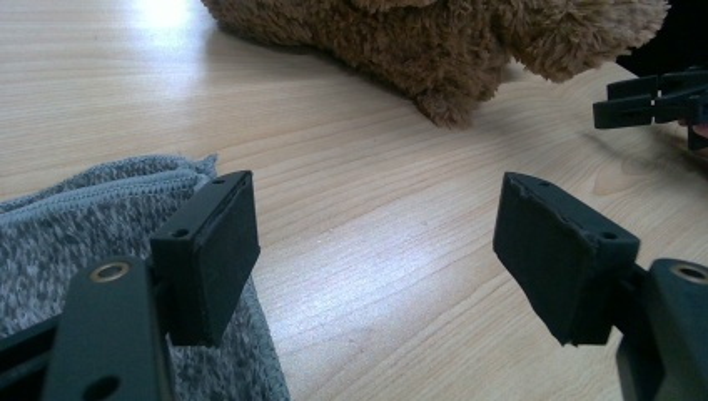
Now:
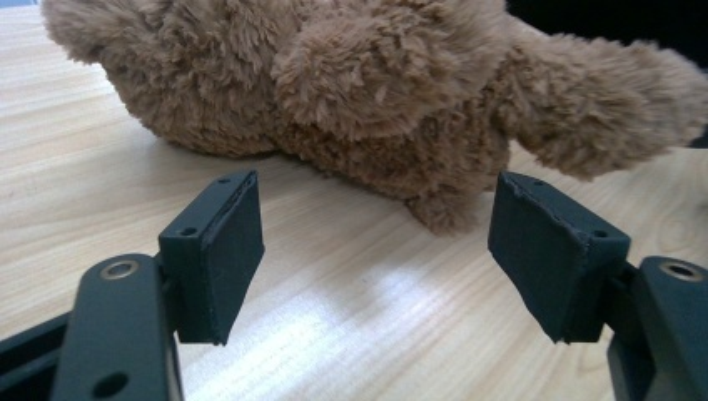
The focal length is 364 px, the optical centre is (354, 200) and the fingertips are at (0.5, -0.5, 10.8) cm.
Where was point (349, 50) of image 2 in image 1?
out of view
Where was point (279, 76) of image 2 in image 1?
out of view
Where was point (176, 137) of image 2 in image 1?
[234, 15]
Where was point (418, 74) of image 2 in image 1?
out of view
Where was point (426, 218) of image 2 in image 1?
[430, 110]
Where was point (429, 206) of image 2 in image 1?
[434, 100]
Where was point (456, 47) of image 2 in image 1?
out of view
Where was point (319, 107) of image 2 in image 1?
out of view
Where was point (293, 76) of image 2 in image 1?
out of view
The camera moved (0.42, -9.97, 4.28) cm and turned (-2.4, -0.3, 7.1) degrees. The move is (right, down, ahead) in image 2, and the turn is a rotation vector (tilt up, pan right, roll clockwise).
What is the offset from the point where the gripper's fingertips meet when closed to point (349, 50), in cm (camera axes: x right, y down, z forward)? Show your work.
In image 1: out of view, so can't triangulate
Depth ≈ 15.2 cm
Right of the camera = (x - centre x) × depth / focal length = (349 - 354) × 15.2 / 364 = -0.2 cm
Down from the camera = (y - centre y) × depth / focal length = (50 - 200) × 15.2 / 364 = -6.3 cm
From the fingertips = (right, down, depth) - fingertips = (-0.2, -6.3, 15.2) - (0.5, -0.5, 10.8) = (-0.7, -5.8, 4.4) cm
Between the fingers? no
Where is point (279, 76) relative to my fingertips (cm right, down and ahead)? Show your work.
In image 1: out of view, so can't triangulate
Depth ≈ 17.4 cm
Right of the camera = (x - centre x) × depth / focal length = (279 - 354) × 17.4 / 364 = -3.6 cm
Down from the camera = (y - centre y) × depth / focal length = (76 - 200) × 17.4 / 364 = -5.9 cm
From the fingertips = (right, down, depth) - fingertips = (-3.6, -5.9, 17.4) - (0.5, -0.5, 10.8) = (-4.1, -5.4, 6.6) cm
Between the fingers? no
